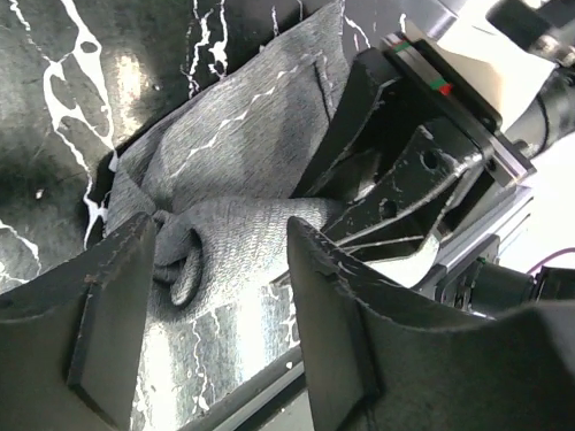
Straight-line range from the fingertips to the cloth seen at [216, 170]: 7.5 cm.
